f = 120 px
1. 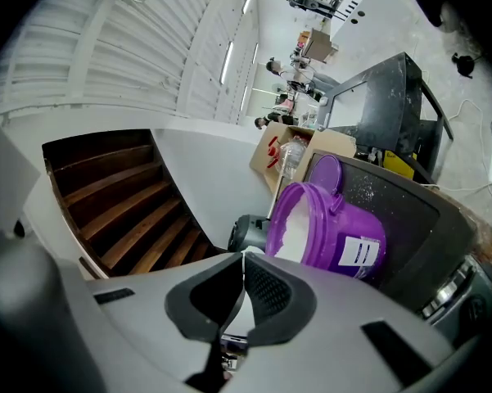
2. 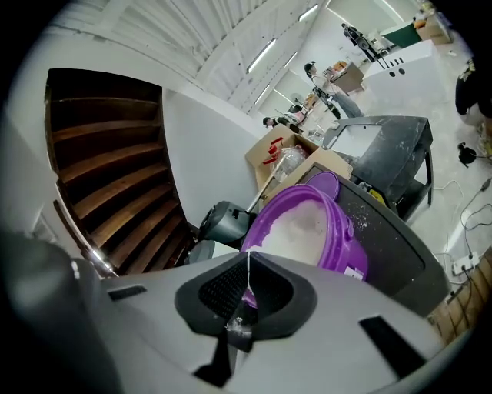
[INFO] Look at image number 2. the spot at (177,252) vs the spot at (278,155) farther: The spot at (177,252)
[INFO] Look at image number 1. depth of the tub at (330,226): 11 cm
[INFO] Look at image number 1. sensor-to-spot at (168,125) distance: 141 cm
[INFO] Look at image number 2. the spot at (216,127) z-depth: 123 cm
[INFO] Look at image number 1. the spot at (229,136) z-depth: 137 cm
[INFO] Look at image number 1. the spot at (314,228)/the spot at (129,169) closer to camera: The spot at (314,228)
